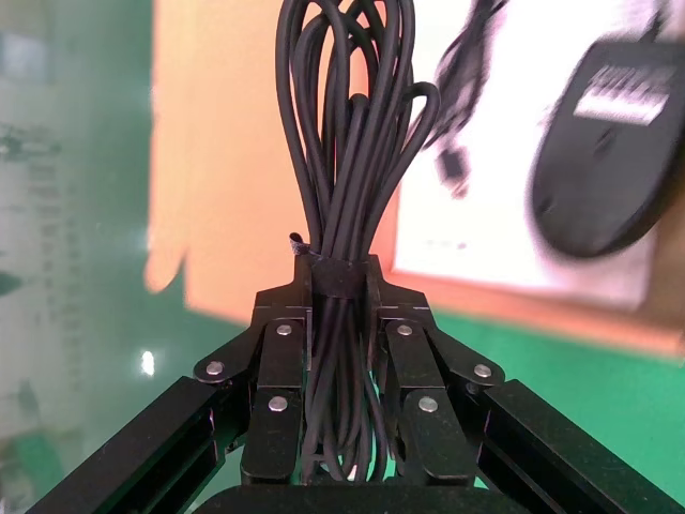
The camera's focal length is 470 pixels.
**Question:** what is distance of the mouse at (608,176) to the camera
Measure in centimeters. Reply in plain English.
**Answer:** In this image, the depth of the mouse at (608,176) is roughly 20.9 centimeters.

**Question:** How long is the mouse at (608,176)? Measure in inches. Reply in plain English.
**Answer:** The physical length of the mouse at (608,176) comes to roughly 3.8 inches.

